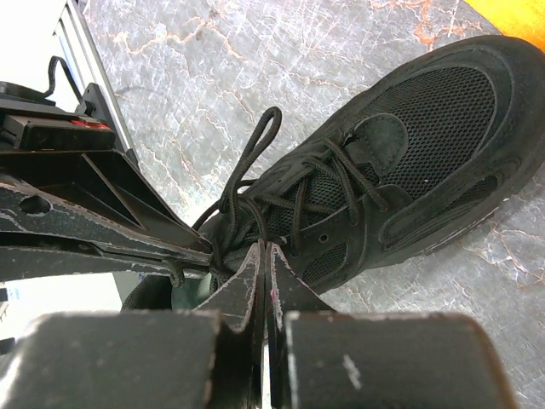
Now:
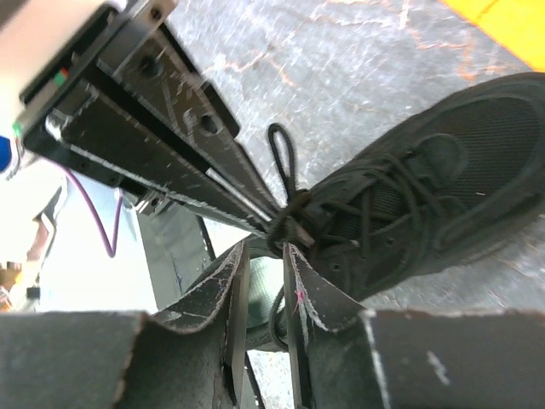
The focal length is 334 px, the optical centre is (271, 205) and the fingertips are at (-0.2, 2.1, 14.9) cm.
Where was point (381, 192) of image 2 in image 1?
[319, 183]
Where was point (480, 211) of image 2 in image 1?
[428, 200]
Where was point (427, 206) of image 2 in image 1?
[366, 197]
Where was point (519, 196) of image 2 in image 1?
[472, 181]
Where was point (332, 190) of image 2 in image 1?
[270, 181]
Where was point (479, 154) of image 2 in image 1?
[423, 135]
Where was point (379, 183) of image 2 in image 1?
[317, 172]
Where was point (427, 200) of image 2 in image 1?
[366, 190]
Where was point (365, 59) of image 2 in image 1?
[315, 23]
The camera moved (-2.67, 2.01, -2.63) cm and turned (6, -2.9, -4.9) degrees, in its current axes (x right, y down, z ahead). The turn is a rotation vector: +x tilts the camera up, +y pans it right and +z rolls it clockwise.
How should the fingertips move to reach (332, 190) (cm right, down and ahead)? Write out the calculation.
In image 1: (270, 181)
Lens distortion: small
Without the rotation = (270, 181) rotated by (-6, 2.9, 4.9) degrees = (287, 217)
Disparity in x = 287 - 332 = -45 px
Pixels from centre = 287 - 271 = 16 px
Depth = (focal length * move right - pixels from centre * move ahead) / disparity = (334 * (-2.67) - 16 * (-2.63)) / (-45) = (-891.78 - (-42.08)) / (-45) = -849.7 / (-45) = 18.9 cm
Right of the camera = (x - centre x) * depth / focal length = (332 - 271) * 18.9 / 334 = 3.5 cm
Down from the camera = (y - centre y) * depth / focal length = (190 - 205) * 18.9 / 334 = -0.8 cm
Offset = (right, down, depth) - fingertips = (3.5, -0.8, 18.9) - (-0.2, 2.1, 14.9) = (3.7, -2.9, 4.0) cm
Is that point where the fingertips would close? no
